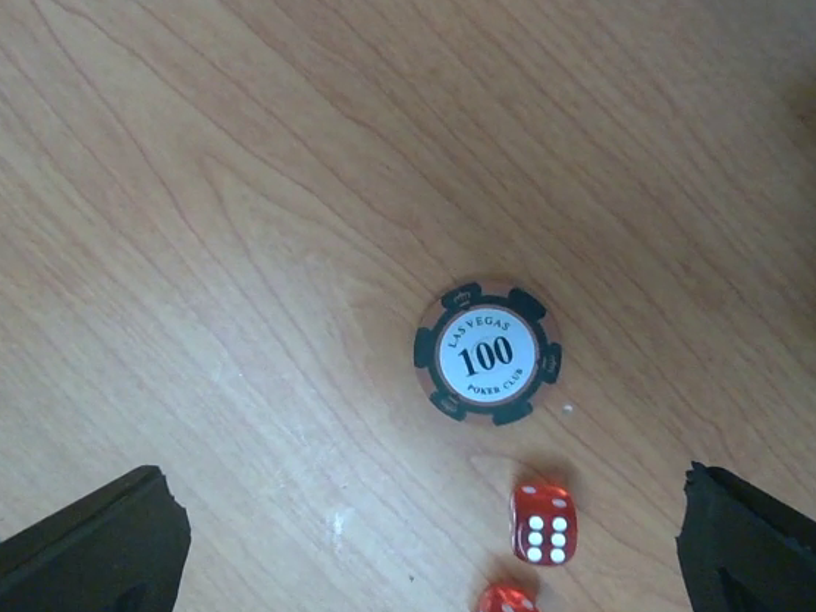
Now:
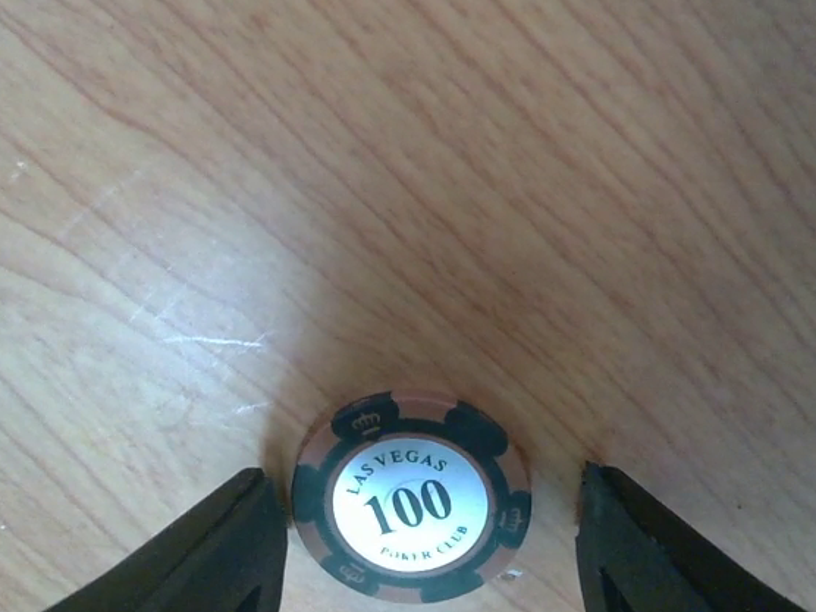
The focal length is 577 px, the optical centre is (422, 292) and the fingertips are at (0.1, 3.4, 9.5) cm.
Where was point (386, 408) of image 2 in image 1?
[474, 289]
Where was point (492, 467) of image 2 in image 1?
[537, 326]
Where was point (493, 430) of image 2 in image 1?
[537, 302]
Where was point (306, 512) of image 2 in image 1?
[422, 361]
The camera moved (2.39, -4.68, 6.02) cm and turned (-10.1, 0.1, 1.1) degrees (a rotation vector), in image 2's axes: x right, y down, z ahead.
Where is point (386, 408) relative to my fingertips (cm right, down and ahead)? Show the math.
In image 1: (474, 289)
Lens distortion: small
Without the rotation = (474, 289) rotated by (10.1, -0.1, -1.1) degrees = (473, 185)
Shift in y = 185 − 408 = -223 px
Pixels from centre = 185 − 292 = -107 px
Depth = (focal length × move down − pixels from centre × move ahead) / shift = (577 × (-4.68) − (-107) × 6.02) / (-223) = (-2700.36 − (-644.14)) / (-223) = -2056.22 / (-223) = 9.2 cm
Right of the camera = (x − centre x) × depth / focal length = (386 − 422) × 9.2 / 577 = -0.6 cm
Down from the camera = (y − centre y) × depth / focal length = (408 − 292) × 9.2 / 577 = 1.8 cm
Offset = (right, down, depth) − fingertips = (-0.6, 1.8, 9.2) − (0.1, 3.4, 9.5) = (-0.7, -1.6, -0.3) cm
Is that point where the fingertips would close? maybe
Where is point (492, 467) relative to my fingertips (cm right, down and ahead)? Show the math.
In image 1: (537, 326)
Lens distortion: small
Without the rotation = (537, 326) rotated by (10.1, -0.1, -1.1) degrees = (536, 222)
Shift in y = 222 − 467 = -245 px
Pixels from centre = 222 − 292 = -70 px
Depth = (focal length × move down − pixels from centre × move ahead) / shift = (577 × (-4.68) − (-70) × 6.02) / (-245) = (-2700.36 − (-421.4)) / (-245) = -2278.96 / (-245) = 9.3 cm
Right of the camera = (x − centre x) × depth / focal length = (492 − 422) × 9.3 / 577 = 1.1 cm
Down from the camera = (y − centre y) × depth / focal length = (467 − 292) × 9.3 / 577 = 2.8 cm
Offset = (right, down, depth) − fingertips = (1.1, 2.8, 9.3) − (0.1, 3.4, 9.5) = (1.0, -0.6, -0.2) cm
Is that point where the fingertips would close? yes
